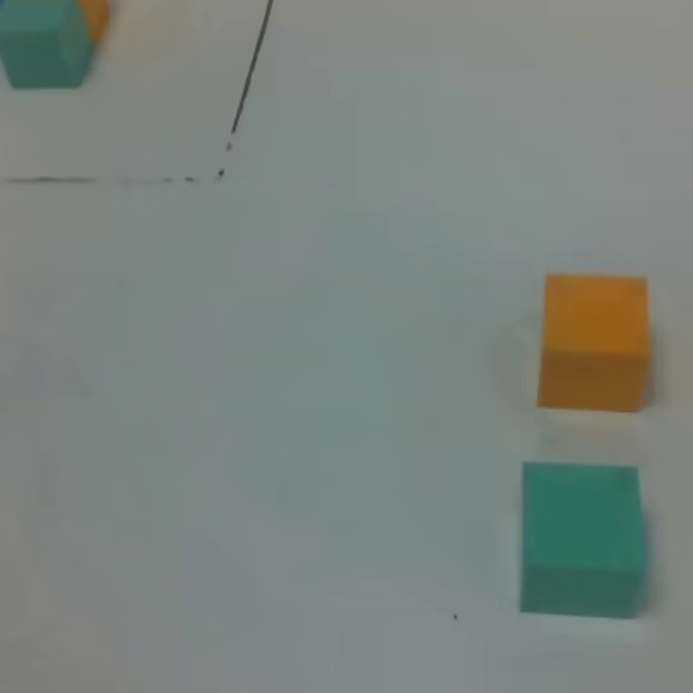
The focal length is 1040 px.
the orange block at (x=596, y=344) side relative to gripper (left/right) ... right
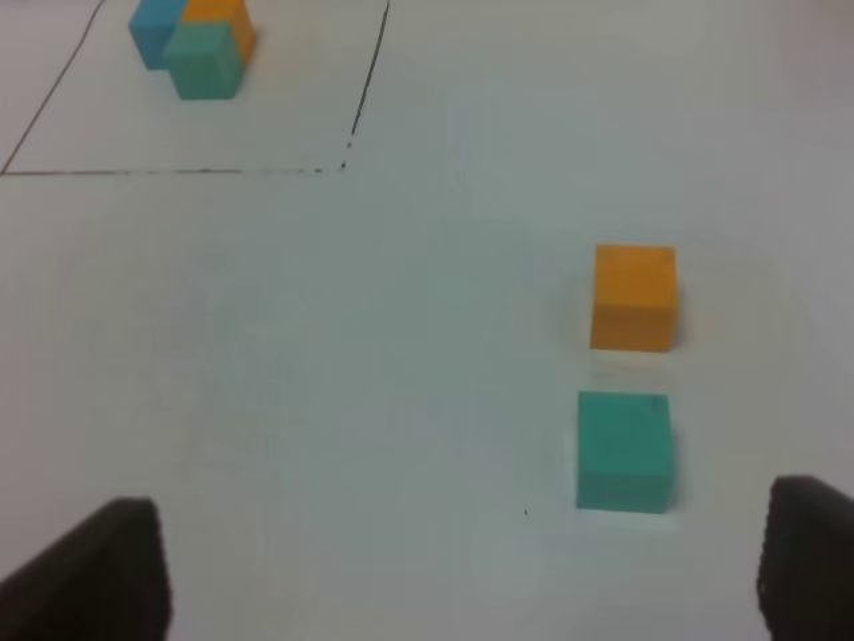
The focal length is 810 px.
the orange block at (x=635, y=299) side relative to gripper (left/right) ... right
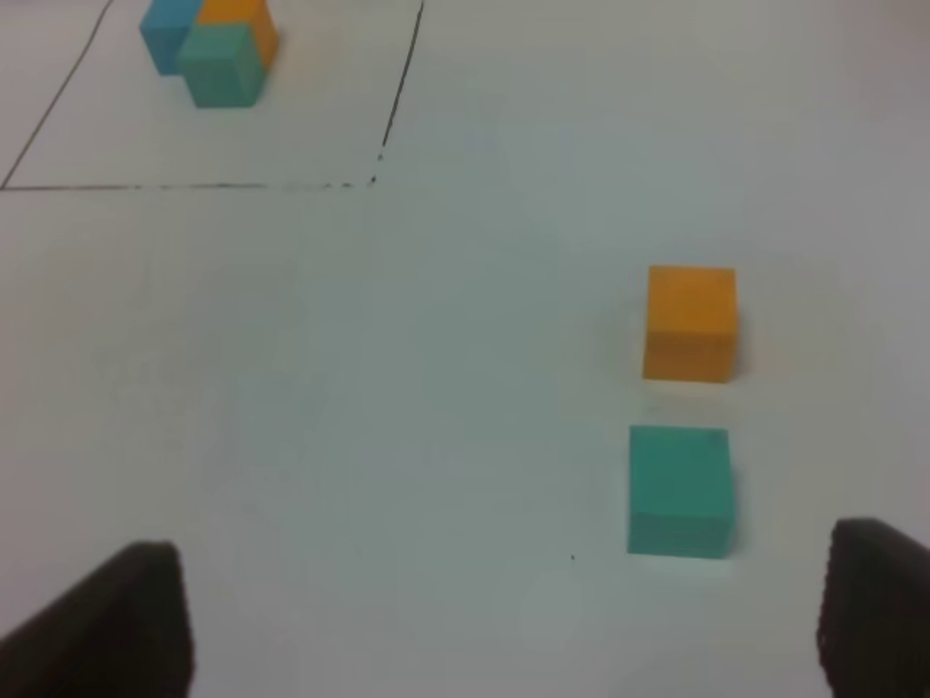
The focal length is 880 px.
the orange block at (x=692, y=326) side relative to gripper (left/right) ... right
